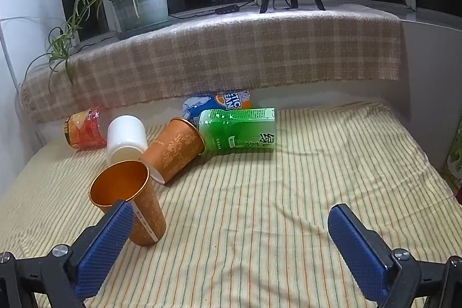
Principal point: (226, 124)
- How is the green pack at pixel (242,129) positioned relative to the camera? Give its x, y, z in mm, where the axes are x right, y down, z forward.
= (21, -4, 347)
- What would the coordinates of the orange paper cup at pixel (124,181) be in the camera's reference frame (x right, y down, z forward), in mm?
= (-124, 58, 256)
